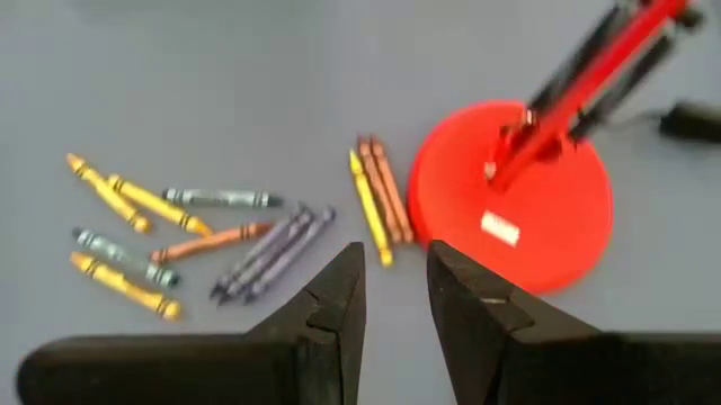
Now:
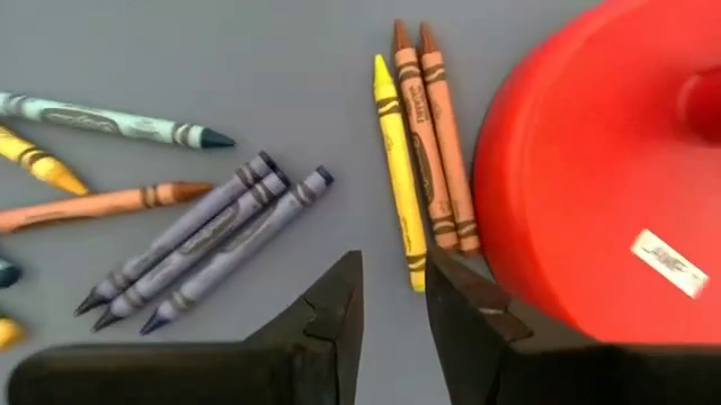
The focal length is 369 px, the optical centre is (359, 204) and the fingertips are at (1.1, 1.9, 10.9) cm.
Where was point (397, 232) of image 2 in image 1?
[371, 237]
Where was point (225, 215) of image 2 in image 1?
[282, 237]
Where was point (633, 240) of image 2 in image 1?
[480, 222]
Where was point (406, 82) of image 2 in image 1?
[366, 163]
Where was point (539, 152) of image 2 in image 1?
[431, 187]
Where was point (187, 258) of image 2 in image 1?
[264, 262]
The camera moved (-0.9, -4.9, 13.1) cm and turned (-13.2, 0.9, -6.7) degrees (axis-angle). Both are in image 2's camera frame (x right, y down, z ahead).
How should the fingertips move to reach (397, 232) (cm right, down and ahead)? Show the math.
Same point in image 1: (371, 237)
Lens distortion: small
With the camera's turn undone = (371, 237) rotated by (13.2, -0.9, 6.7) degrees = (366, 153)
Shift in y = 153 - 232 = -79 px
Pixels from centre = 153 - 204 = -51 px
Depth = (focal length × move down - pixels from centre × move ahead) / shift = (369 × (-4.9) - (-51) × 13.1) / (-79) = (-1808.1 - (-668.1)) / (-79) = -1140 / (-79) = 14.4 cm
Right of the camera = (x - centre x) × depth / focal length = (397 - 359) × 14.4 / 369 = 1.5 cm
Down from the camera = (y - centre y) × depth / focal length = (232 - 204) × 14.4 / 369 = 1.1 cm
Offset = (right, down, depth) - fingertips = (1.5, 1.1, 14.4) - (1.1, 1.9, 10.9) = (0.4, -0.8, 3.5) cm
Would the fingertips close on that exact spot? no
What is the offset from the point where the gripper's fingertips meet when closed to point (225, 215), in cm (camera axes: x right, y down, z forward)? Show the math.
Same point in image 1: (282, 237)
Lens distortion: small
With the camera's turn undone = (282, 237) rotated by (13.2, -0.9, 6.7) degrees = (277, 142)
Shift in y = 142 - 215 = -73 px
Pixels from centre = 142 - 204 = -62 px
Depth = (focal length × move down - pixels from centre × move ahead) / shift = (369 × (-4.9) - (-62) × 13.1) / (-73) = (-1808.1 - (-812.2)) / (-73) = -995.9 / (-73) = 13.6 cm
Right of the camera = (x - centre x) × depth / focal length = (225 - 359) × 13.6 / 369 = -4.9 cm
Down from the camera = (y - centre y) × depth / focal length = (215 - 204) × 13.6 / 369 = 0.4 cm
Offset = (right, down, depth) - fingertips = (-4.9, 0.4, 13.6) - (1.1, 1.9, 10.9) = (-6.0, -1.5, 2.7) cm
Would the fingertips close on that exact spot? no
